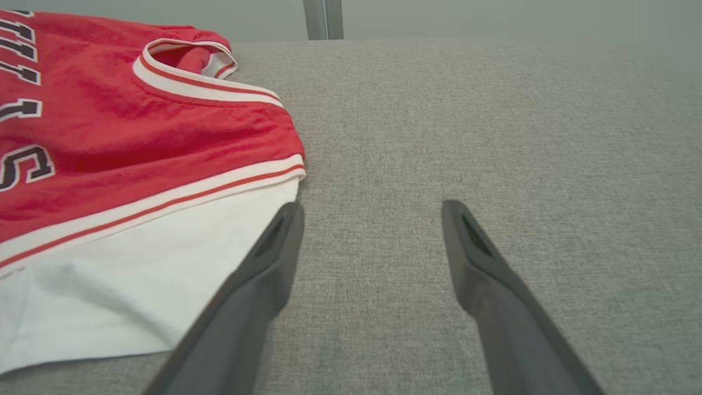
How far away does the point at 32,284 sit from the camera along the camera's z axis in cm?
15.8

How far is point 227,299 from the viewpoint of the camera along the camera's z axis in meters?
0.073

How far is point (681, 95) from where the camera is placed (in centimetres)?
27.9

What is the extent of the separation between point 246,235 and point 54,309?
8.8cm

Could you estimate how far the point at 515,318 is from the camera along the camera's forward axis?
7.0cm

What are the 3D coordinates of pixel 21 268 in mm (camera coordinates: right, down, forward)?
(-158, 34, 163)

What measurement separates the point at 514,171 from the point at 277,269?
0.578ft

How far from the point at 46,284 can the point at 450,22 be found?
725 millimetres

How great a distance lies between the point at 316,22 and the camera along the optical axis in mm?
676

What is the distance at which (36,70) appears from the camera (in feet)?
0.734

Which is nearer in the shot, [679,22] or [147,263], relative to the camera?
[147,263]

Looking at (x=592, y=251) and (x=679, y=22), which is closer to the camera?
(x=592, y=251)

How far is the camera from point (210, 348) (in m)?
0.064

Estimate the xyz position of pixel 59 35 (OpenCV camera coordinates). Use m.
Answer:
(-0.214, -0.118, 0.243)

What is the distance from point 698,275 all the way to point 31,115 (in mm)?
379

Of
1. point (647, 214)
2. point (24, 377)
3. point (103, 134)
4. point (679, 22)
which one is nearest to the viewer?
point (24, 377)

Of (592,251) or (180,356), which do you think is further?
(592,251)

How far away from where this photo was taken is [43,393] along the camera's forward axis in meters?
0.140

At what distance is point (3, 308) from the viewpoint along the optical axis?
15.3 centimetres

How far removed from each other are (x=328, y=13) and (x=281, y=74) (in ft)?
1.453

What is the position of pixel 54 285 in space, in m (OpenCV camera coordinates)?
(-0.136, 0.040, 0.158)

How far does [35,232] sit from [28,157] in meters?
0.062

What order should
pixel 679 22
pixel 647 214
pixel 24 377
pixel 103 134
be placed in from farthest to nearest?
pixel 679 22 → pixel 103 134 → pixel 647 214 → pixel 24 377
